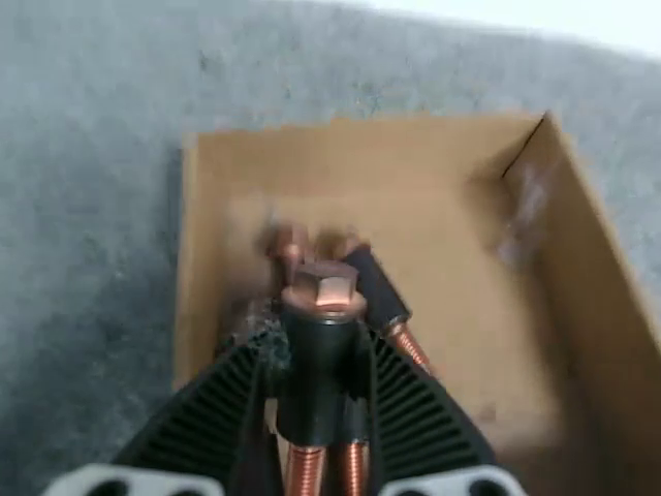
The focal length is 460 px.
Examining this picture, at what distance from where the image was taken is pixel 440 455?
0.082 meters

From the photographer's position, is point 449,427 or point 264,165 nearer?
point 449,427

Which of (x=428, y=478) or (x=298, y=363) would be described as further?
(x=298, y=363)

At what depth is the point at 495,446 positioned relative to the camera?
7.65 inches

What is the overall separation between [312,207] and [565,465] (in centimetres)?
16.3

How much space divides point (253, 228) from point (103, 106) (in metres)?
0.130

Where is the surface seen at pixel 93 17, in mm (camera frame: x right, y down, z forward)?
(-171, -159, 320)

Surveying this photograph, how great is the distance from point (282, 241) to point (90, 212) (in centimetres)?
10.2

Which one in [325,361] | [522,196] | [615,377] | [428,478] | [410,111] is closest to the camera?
[428,478]

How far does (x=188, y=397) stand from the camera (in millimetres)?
92

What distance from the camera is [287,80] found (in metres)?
0.302

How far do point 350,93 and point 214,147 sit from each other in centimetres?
12.7

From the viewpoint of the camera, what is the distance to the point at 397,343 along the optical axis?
0.654ft

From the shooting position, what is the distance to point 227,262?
0.725ft

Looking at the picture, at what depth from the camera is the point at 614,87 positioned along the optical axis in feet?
1.080

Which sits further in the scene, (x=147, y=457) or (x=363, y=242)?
(x=363, y=242)

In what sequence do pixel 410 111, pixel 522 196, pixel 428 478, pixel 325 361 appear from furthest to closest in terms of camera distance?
pixel 410 111 → pixel 522 196 → pixel 325 361 → pixel 428 478

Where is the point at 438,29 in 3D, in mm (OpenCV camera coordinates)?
(70, -160, 342)

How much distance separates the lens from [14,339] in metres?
0.202

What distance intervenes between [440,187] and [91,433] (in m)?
0.199

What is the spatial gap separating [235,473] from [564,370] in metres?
0.182

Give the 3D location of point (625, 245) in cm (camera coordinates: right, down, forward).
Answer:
(15.5, -0.2, 25.7)

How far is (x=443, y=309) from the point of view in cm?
22.5
